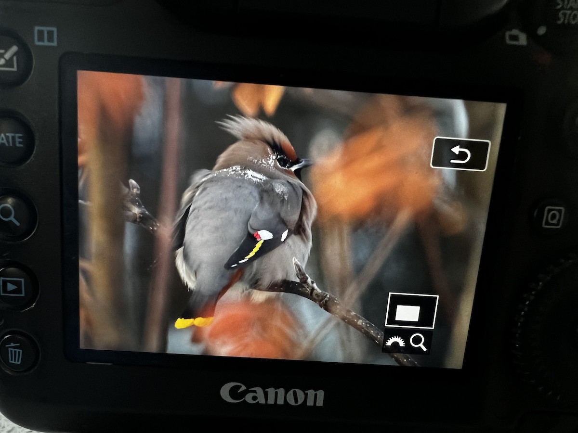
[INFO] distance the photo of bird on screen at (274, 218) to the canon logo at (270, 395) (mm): 31
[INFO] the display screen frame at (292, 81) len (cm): 7
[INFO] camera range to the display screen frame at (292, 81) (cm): 11
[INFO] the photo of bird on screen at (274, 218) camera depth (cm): 12
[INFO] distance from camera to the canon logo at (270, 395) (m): 0.13
